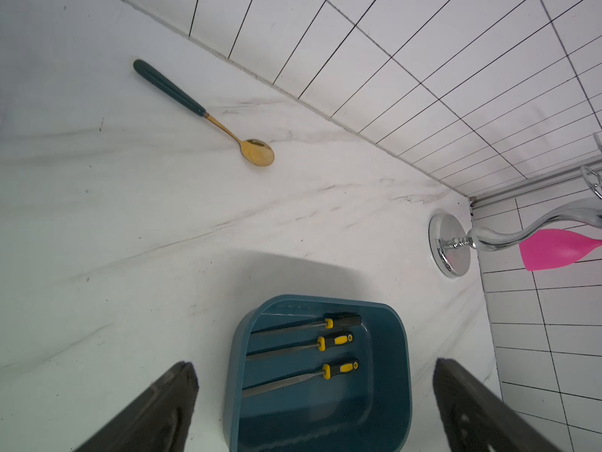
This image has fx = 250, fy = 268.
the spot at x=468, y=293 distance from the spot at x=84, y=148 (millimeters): 779
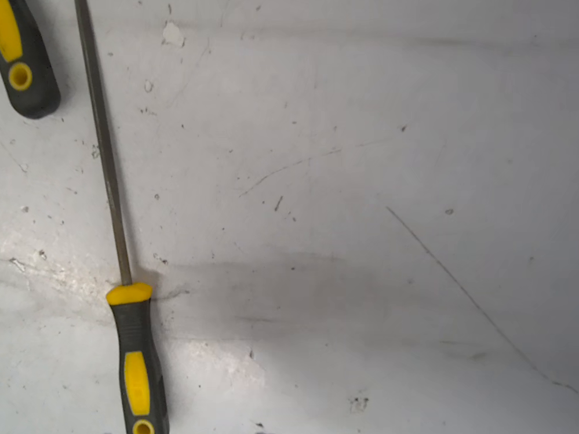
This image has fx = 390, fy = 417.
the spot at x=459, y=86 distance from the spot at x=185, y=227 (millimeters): 105
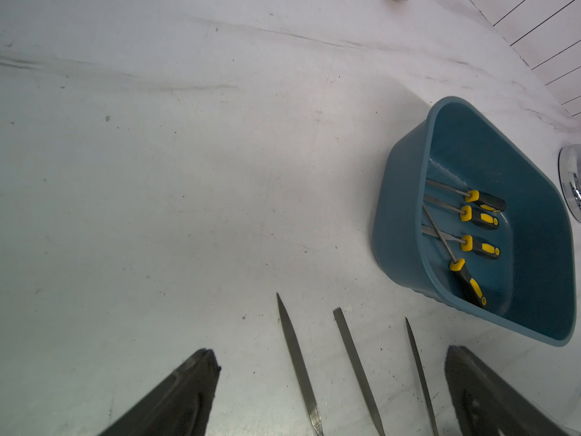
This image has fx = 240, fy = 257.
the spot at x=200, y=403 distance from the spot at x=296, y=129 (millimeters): 179
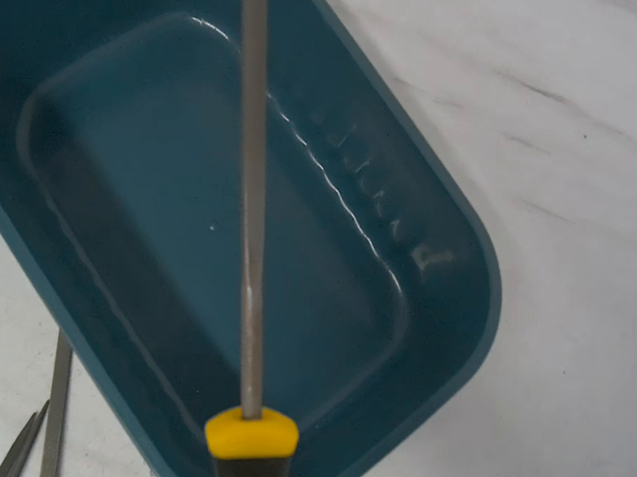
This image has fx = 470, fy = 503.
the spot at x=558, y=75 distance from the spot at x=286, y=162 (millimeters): 189
